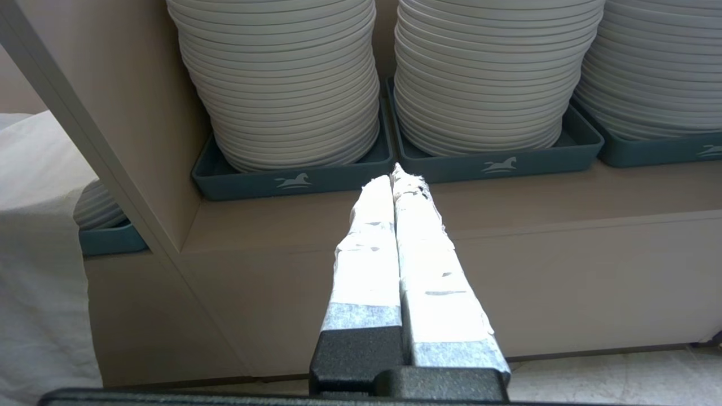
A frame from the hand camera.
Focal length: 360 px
Prompt: Give the pixel coordinates of any plate stacks.
Response: (293, 85)

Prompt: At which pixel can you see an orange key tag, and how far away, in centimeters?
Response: This photo doesn't show any orange key tag.

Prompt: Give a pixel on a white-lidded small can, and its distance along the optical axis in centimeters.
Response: I don't see a white-lidded small can.

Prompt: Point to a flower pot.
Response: I can't see the flower pot here.

